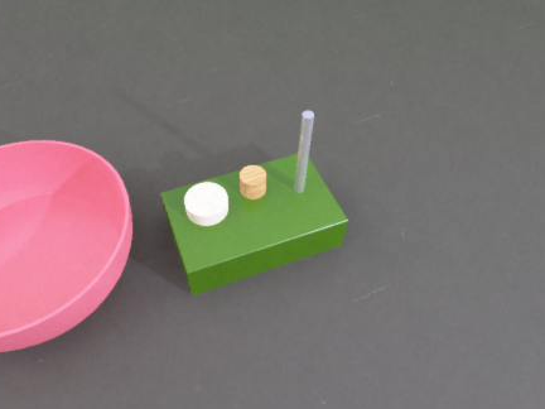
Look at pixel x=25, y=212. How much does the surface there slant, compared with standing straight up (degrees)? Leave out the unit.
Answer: 90
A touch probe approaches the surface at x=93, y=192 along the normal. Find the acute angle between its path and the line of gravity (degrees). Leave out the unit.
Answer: 60
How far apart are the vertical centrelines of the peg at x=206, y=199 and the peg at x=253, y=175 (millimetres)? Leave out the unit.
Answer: 33
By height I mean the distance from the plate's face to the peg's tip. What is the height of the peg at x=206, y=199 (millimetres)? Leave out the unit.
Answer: 10
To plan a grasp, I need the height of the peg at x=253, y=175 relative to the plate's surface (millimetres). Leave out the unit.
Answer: 14
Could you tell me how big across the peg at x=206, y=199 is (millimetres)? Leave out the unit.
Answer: 27
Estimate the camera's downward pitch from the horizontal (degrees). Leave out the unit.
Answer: 53
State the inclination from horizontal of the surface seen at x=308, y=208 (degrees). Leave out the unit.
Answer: 0
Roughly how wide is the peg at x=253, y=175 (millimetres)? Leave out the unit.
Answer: 17
